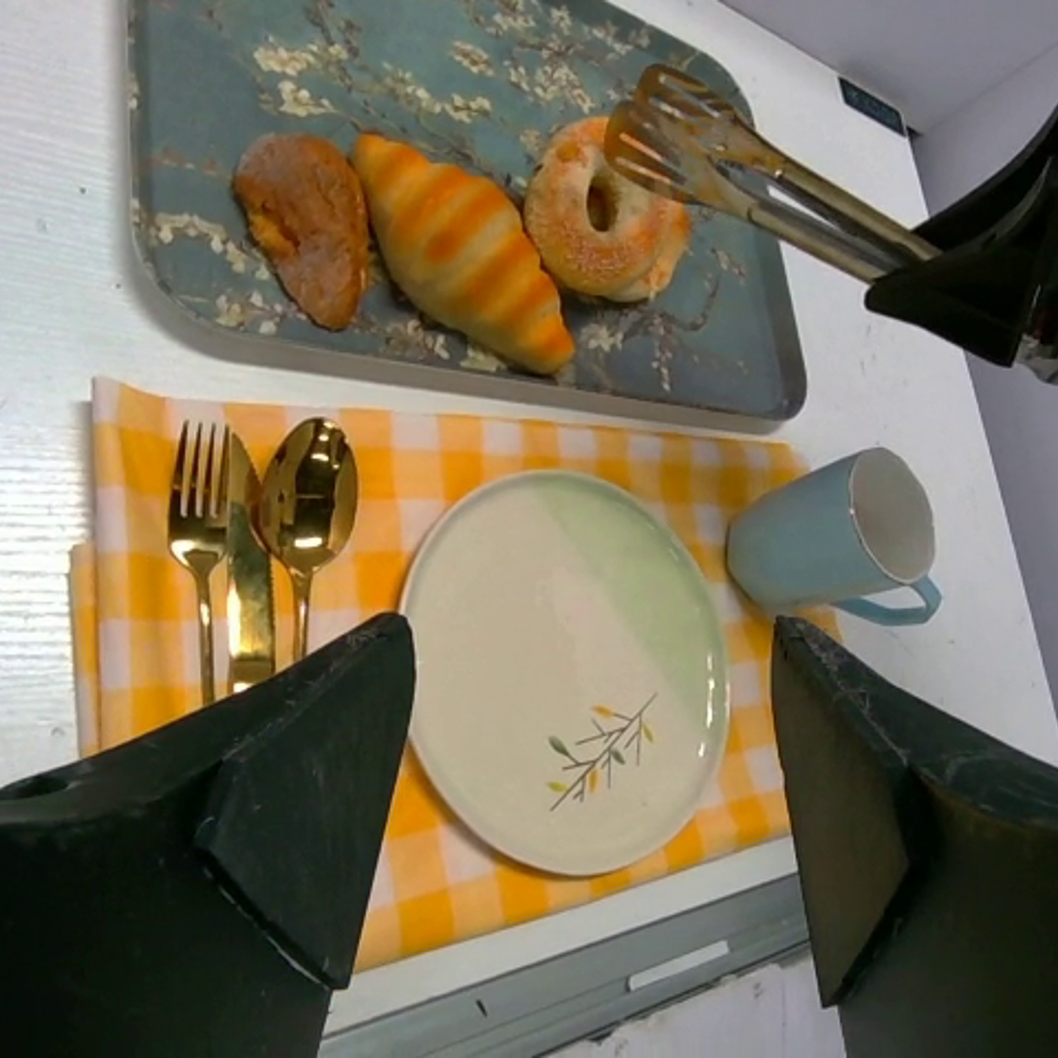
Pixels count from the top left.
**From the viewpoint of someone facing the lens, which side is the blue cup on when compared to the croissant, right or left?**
left

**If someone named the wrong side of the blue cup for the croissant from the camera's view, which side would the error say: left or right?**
right

